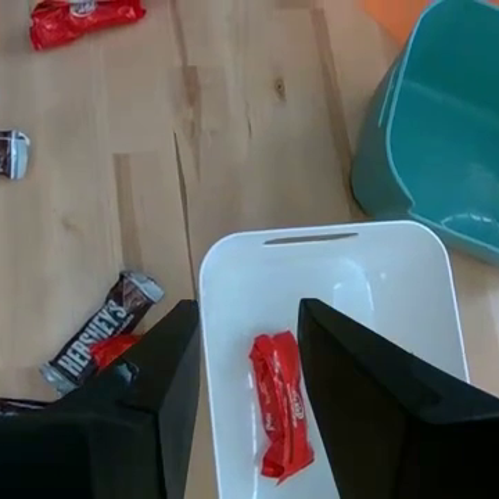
Prompt: Asked which side of the dark brown candy bar at (x=135, y=293) the red candy bar at (x=273, y=355) is on, which answer would be a lie, right or left?
Response: Left

Prompt: Splitting the image with a vertical line between the dark brown candy bar at (x=135, y=293) and the red candy bar at (x=273, y=355), is the red candy bar at (x=273, y=355) in the right or left part?
Response: Right

Prompt: If the white bin at (x=373, y=268) gets towed away from the middle of the image, which side goes first, left or right?
Response: Right

